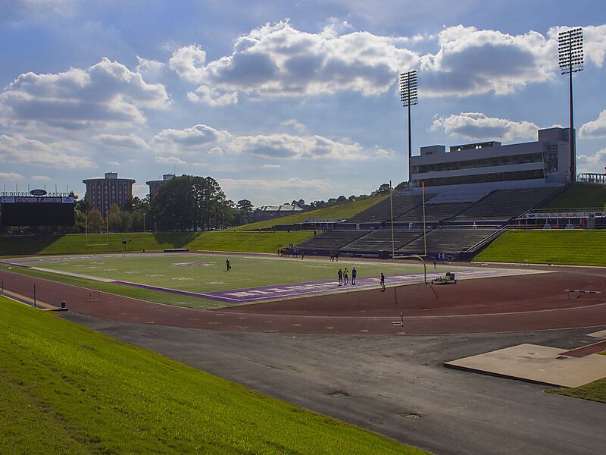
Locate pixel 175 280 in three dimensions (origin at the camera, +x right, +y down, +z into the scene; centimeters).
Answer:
(-1350, 557, 5619)

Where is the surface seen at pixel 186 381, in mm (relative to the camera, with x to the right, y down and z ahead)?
(-3439, 4536, 15711)

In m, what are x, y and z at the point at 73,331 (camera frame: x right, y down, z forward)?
(-9.70, 4.36, 22.42)

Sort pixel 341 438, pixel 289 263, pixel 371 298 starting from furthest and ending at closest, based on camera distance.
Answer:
1. pixel 289 263
2. pixel 371 298
3. pixel 341 438

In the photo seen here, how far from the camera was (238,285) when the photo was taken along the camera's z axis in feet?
165

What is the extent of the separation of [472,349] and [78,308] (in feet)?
92.4

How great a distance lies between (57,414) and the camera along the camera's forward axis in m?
9.81

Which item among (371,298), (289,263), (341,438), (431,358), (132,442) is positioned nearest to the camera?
(132,442)

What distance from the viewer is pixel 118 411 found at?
34.7ft

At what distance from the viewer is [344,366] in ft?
70.8

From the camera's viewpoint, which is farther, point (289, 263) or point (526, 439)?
point (289, 263)

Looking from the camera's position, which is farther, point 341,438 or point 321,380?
point 321,380

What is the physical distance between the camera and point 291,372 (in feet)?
67.9

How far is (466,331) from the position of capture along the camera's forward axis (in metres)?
27.9

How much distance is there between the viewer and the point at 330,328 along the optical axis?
1171 inches

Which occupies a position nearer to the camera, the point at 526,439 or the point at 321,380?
the point at 526,439

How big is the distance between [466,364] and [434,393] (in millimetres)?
3997

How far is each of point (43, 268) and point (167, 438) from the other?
251ft

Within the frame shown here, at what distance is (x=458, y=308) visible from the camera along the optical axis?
3562 centimetres

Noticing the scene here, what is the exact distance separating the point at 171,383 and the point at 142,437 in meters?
5.08

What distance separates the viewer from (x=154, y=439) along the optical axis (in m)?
9.53

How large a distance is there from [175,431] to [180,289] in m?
39.1

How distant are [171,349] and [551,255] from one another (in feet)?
190
